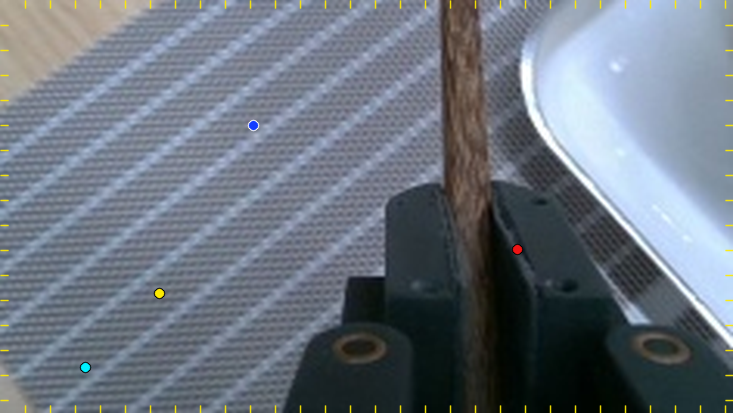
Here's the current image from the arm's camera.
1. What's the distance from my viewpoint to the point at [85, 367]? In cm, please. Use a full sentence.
The range from the camera to the point at [85, 367] is 18.0 centimeters.
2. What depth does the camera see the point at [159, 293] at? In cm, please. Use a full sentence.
The point at [159, 293] is at a depth of 18.4 centimeters.
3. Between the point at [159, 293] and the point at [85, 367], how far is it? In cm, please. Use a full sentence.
The point at [85, 367] and the point at [159, 293] are 2.6 centimeters apart.
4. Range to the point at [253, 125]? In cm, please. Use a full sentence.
From the lens, the point at [253, 125] is about 19.2 centimeters away.
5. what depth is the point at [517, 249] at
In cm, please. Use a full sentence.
Looking through the camera, the point at [517, 249] is about 8.5 centimeters away.
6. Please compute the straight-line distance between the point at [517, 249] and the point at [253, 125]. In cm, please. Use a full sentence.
The 3D distance between the point at [517, 249] and the point at [253, 125] comes to 12.2 centimeters.
